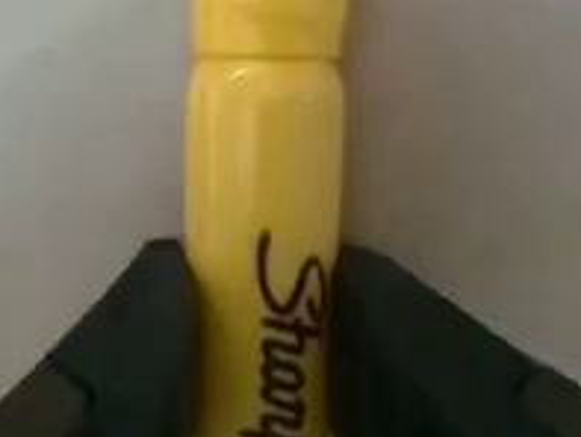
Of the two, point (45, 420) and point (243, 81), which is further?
point (243, 81)

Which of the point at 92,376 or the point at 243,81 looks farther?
the point at 243,81

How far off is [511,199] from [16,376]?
5.9 cm

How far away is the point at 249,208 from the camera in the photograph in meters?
0.092

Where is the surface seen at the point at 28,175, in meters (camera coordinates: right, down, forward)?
(-0.031, -0.005, 0.109)

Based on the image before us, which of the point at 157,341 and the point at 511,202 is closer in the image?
the point at 157,341

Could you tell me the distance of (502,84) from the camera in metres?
0.101

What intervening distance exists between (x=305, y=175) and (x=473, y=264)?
0.072 feet

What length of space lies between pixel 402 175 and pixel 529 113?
0.55 inches

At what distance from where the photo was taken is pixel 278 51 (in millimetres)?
93

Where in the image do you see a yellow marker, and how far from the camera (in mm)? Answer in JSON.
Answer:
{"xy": [266, 75], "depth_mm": 92}

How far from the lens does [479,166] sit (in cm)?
10.2

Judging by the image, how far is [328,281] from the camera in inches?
3.78

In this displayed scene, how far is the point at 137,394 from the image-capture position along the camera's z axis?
6.8 cm

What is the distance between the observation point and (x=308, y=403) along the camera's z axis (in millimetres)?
89

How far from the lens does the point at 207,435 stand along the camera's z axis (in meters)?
0.096

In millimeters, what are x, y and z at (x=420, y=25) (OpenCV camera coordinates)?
(13, -20, 101)
